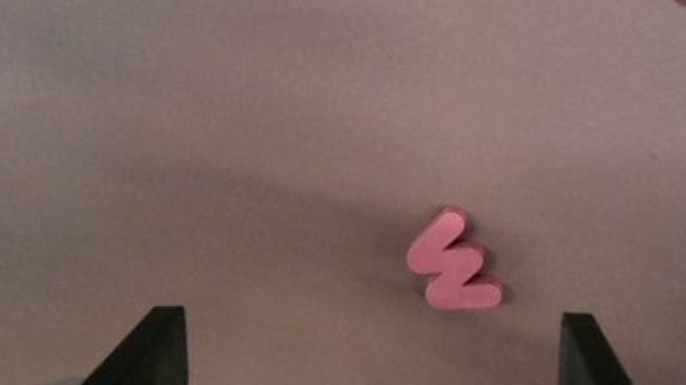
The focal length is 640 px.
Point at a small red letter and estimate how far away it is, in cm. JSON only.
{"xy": [452, 264], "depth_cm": 21.0}
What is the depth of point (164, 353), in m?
0.137
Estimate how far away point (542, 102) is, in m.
0.206
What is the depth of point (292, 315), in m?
0.229
